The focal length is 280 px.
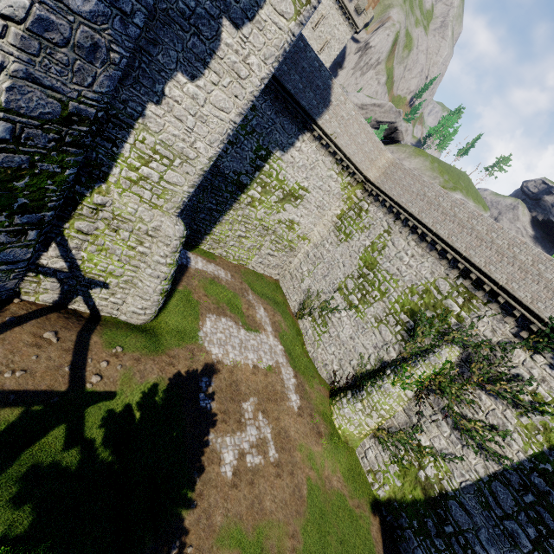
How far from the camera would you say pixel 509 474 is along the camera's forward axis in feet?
44.7

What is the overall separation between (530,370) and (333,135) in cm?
1920

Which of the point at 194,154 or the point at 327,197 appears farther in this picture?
the point at 327,197

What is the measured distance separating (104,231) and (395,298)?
1858cm

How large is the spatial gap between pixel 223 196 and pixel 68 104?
14304mm

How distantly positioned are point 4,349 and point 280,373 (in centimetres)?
1421

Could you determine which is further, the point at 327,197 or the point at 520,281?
the point at 327,197

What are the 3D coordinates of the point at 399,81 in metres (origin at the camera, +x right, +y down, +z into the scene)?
(34.10, -54.35, 77.12)

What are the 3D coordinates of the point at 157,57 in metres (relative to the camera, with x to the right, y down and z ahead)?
(-3.98, -7.28, 9.19)

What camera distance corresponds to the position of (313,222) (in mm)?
27188

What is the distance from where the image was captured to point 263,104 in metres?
18.7

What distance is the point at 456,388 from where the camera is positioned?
15.9 m

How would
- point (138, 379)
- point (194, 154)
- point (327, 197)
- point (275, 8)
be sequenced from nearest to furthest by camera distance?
point (275, 8)
point (194, 154)
point (138, 379)
point (327, 197)

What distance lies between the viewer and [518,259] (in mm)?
15625

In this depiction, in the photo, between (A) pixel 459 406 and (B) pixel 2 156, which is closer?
(B) pixel 2 156

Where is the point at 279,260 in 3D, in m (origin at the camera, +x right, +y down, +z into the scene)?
(0.22, -1.71, 28.12)

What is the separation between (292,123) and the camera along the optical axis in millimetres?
19922

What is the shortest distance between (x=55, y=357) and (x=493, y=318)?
2166cm

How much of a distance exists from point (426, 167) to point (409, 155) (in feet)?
15.0

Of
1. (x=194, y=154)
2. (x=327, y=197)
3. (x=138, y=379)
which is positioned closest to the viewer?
(x=194, y=154)

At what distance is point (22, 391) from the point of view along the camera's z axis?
30.5ft

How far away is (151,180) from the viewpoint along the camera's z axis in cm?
1173

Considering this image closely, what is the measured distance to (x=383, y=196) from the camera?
2350cm
